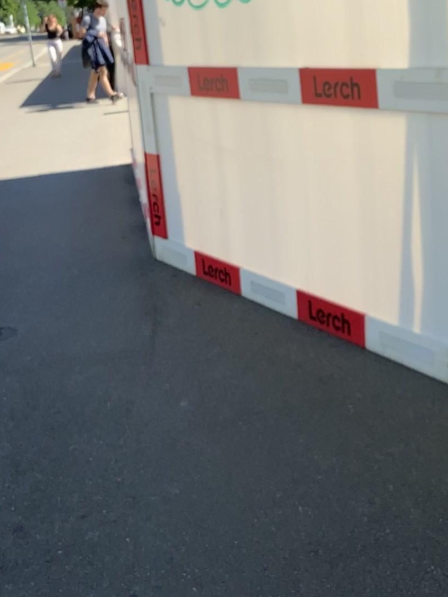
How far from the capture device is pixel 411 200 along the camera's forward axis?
3.23 m

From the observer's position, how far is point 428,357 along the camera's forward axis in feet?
11.0

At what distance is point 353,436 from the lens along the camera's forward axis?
2.95m

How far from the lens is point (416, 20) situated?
2.95 metres

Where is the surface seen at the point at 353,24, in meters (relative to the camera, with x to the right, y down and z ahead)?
(0.48, -1.01, 3.25)

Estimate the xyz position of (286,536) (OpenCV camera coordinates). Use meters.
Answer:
(0.17, 0.65, 2.45)

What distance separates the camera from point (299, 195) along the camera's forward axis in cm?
389

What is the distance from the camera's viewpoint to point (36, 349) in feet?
13.2

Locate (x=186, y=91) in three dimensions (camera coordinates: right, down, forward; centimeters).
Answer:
(-19, -106, 455)

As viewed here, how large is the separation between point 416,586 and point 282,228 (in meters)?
2.15

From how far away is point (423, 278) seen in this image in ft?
10.7

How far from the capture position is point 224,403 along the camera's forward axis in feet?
10.8

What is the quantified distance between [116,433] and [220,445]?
396mm

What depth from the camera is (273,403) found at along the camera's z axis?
10.7 ft
